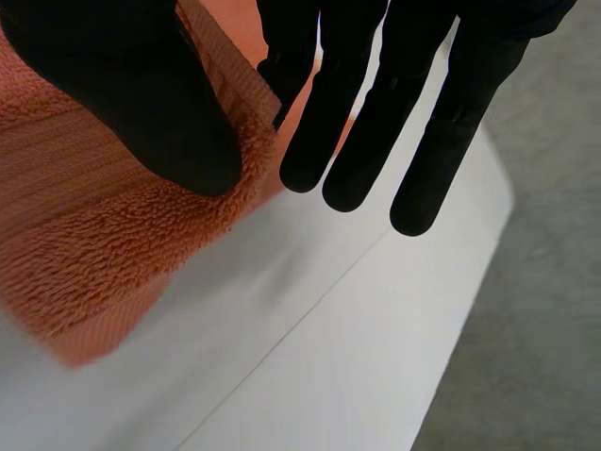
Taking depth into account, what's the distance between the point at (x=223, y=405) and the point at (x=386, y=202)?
21.4 centimetres

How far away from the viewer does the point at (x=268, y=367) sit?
19.3 centimetres

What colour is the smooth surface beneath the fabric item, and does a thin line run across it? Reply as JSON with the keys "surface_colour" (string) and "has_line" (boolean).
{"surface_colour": "white", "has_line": true}

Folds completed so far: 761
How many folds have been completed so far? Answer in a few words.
761 folds

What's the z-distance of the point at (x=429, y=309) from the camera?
32.1 centimetres

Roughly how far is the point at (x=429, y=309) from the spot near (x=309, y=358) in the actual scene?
15.1 centimetres

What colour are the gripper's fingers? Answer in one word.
Black

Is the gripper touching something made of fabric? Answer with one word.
Yes

